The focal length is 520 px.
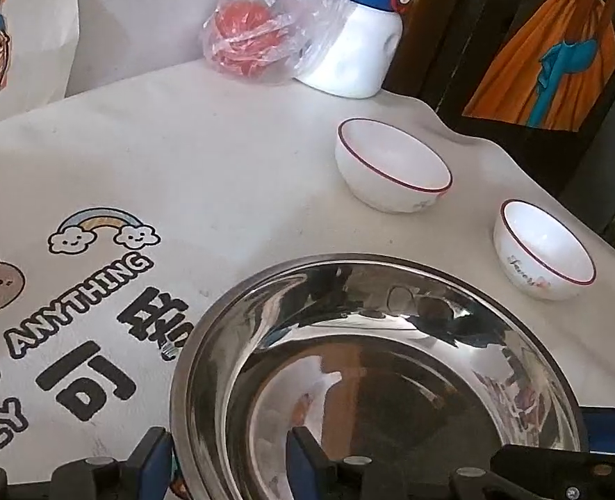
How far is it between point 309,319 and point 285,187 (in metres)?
0.16

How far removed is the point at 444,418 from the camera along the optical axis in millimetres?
205

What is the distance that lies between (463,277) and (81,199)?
0.25 m

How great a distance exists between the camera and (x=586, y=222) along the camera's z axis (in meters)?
1.86

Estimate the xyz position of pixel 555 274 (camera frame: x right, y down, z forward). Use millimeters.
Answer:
(170, 12, 326)

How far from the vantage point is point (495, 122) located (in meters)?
0.99

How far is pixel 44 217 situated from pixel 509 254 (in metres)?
0.30

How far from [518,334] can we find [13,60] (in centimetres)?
34.0

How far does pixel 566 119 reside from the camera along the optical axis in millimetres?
1175

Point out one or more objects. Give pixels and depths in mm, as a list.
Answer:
- wide steel dish [364, 393]: 203 mm

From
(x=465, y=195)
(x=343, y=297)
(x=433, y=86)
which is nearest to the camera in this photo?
(x=343, y=297)

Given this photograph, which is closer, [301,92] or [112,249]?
[112,249]

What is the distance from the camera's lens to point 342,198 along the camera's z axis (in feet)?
1.20

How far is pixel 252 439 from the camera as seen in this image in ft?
0.56

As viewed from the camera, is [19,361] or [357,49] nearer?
[19,361]

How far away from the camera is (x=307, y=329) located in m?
0.21

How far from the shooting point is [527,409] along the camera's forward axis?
201 mm

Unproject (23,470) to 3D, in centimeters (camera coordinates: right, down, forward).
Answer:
(-10.1, 7.8, 15.4)
